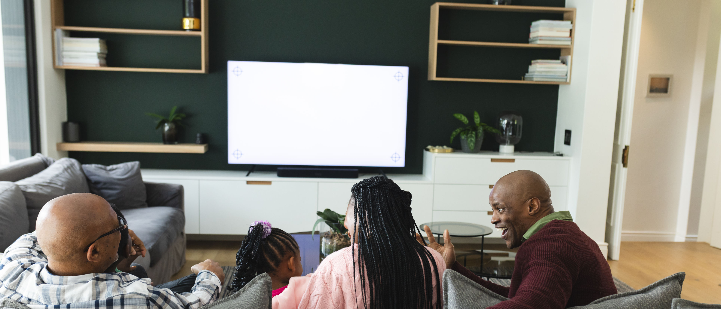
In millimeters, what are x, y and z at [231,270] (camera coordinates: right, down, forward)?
(-873, 790, 3172)

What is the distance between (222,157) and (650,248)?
3702 mm

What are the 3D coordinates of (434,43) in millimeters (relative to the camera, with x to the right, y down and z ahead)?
(580, -868, 3658)

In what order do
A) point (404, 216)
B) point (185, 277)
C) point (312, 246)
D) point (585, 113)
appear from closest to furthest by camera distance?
point (404, 216) < point (185, 277) < point (312, 246) < point (585, 113)

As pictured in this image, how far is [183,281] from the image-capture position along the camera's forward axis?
177cm

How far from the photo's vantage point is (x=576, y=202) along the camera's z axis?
3.56 m

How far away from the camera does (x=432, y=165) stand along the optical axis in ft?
12.1

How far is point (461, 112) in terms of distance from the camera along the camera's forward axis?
159 inches

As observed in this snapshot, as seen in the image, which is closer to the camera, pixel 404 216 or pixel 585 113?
pixel 404 216

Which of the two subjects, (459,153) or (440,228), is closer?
(440,228)

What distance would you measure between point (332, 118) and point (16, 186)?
84.8 inches

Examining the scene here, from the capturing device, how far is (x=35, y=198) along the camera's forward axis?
7.41 feet

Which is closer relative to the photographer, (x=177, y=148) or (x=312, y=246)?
(x=312, y=246)

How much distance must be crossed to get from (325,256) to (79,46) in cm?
267

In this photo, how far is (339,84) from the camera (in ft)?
12.2

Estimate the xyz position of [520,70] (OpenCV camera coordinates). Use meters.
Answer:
(1.37, -0.72, 4.01)

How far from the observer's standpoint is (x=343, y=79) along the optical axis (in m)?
3.72

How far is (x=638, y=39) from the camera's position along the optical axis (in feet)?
11.1

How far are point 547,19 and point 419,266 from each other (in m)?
3.49

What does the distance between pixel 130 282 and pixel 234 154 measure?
2.70 meters

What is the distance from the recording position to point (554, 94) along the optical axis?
4.07m

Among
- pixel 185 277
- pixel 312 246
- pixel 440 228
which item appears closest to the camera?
pixel 185 277

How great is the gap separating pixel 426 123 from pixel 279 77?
4.28 ft
